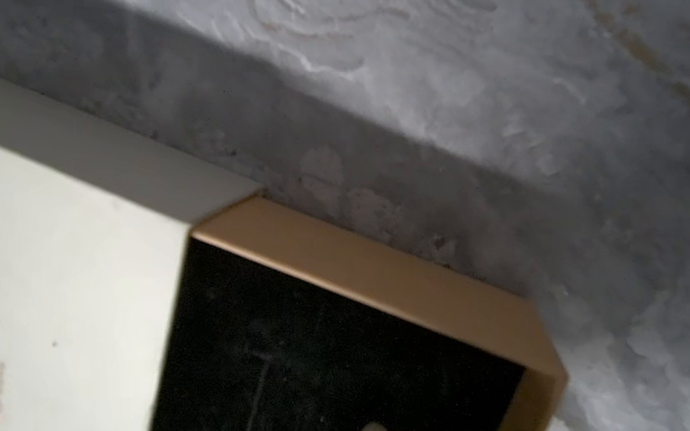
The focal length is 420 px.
In the real scene, the surface at (136, 103) and the surface at (595, 232) are separated by 12.0 centimetres, point to point.
Measured in 3D, the distance from the surface at (434, 270) to the surface at (315, 22) is 6.2 centimetres.
From where the picture was taken, the surface at (434, 270) is about 10.2 centimetres away.
